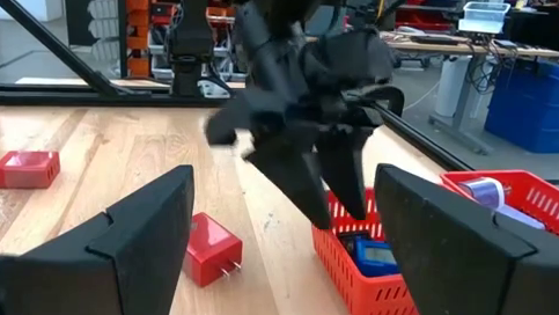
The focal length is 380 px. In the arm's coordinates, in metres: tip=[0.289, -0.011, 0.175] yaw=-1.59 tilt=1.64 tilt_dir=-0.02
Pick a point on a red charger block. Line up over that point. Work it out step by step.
Red charger block: at (28, 169)
Spot straight below the gripper: below the picture
Offset right in the picture ~ -0.249 m
Offset up in the picture ~ 0.284 m
Picture right, in the arm's axes = (cos(yaw), sin(yaw)) = (cos(-1.59), sin(-1.59)) = (-0.019, -1.000)
Picture up, in the arm's axes = (-sin(yaw), cos(yaw)) = (1.000, -0.019)
Move = offset right * picture right + offset up * picture up = -0.249 * (-0.019, -1.000) + 0.284 * (1.000, -0.019) = (0.289, 0.244) m
Target = tip + move = (0.289, -0.011) + (0.289, 0.244) = (0.578, 0.233) m
Length of the move = sqrt(0.289**2 + 0.244**2) = 0.378 m
Lined up before moving (within 0.02 m)? 0.378 >= 0.02, so no
